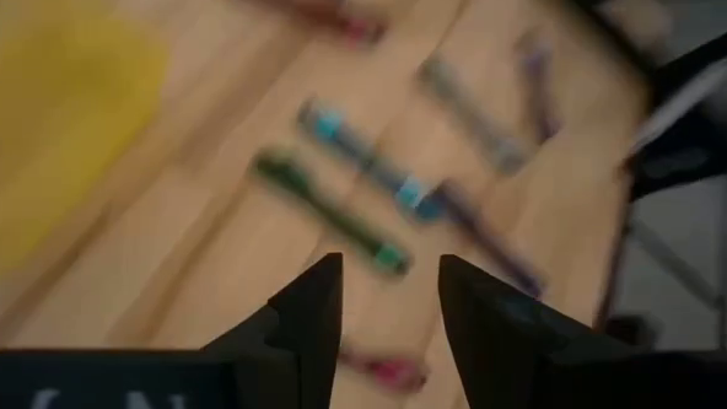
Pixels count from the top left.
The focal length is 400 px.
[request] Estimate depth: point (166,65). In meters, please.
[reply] Close to 0.319 meters.
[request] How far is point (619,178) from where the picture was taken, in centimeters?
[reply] Estimated at 55.6 centimeters.
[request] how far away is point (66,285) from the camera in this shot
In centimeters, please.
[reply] 26.2 centimeters or so.
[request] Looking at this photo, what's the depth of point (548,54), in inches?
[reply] Approximately 21.3 inches.
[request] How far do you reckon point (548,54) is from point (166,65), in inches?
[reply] Estimated: 18.8 inches.
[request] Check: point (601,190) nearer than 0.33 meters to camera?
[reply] nope
